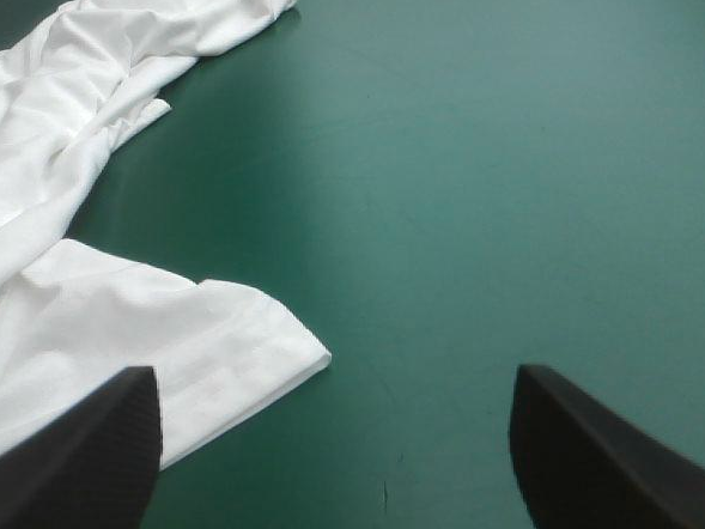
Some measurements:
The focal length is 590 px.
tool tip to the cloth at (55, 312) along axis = 0.149 meters
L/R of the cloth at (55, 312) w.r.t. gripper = Left
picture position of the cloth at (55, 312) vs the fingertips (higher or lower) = Higher
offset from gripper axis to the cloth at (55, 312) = Left 0.129 meters and down 0.053 meters
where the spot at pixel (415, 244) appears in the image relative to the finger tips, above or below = Above
